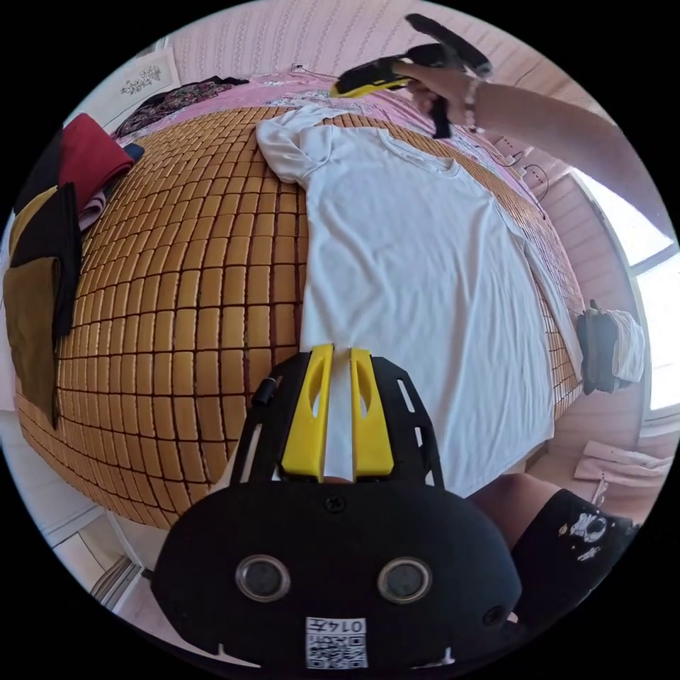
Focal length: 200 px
[INFO] the spot at (347, 206) depth (from camera): 21.7 centimetres.
[INFO] camera proximity the spot at (487, 424) vs the spot at (186, 450): The spot at (186, 450).
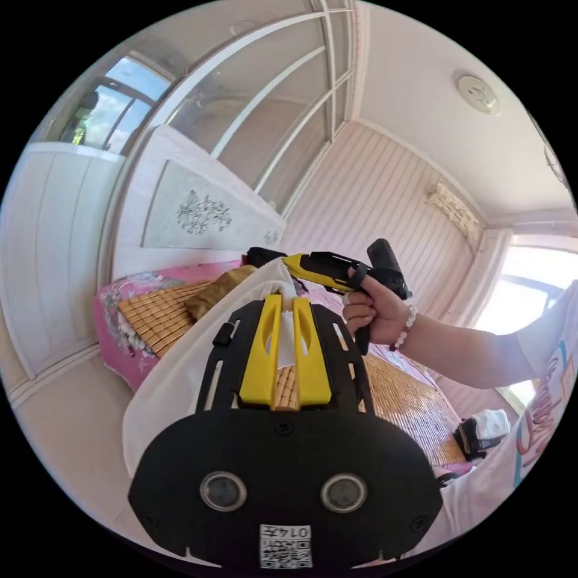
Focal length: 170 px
[INFO] the spot at (410, 422) depth (from camera): 52.5 centimetres.
[INFO] camera proximity the spot at (180, 304) vs the spot at (421, 214): The spot at (180, 304).
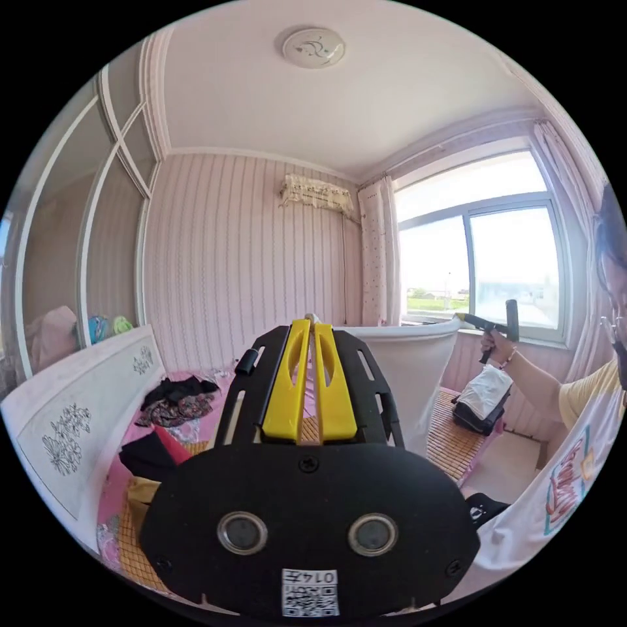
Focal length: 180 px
[INFO] the spot at (162, 291) depth (from camera): 140.3 centimetres.
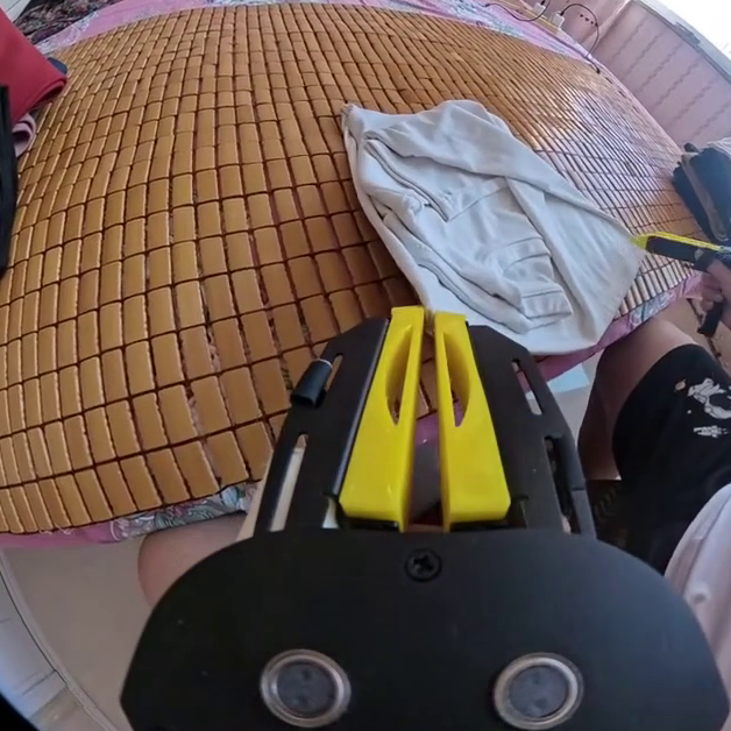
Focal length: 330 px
[INFO] the spot at (286, 73) depth (from camera): 33.5 centimetres.
